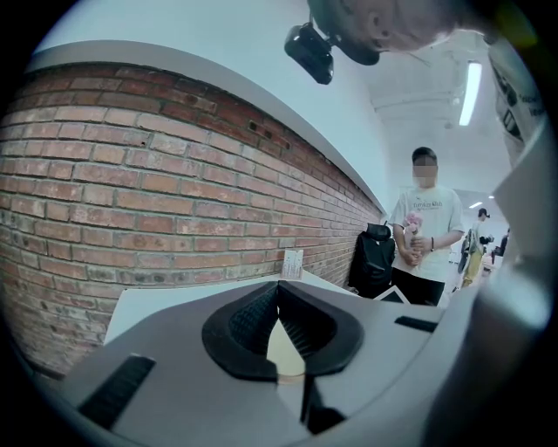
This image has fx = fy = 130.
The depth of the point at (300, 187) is 25.5 in.
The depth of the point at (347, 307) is 2.5 in.
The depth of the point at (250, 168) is 18.2 in.
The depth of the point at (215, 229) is 16.3 in.
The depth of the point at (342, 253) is 44.3 in.
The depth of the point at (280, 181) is 22.1 in.
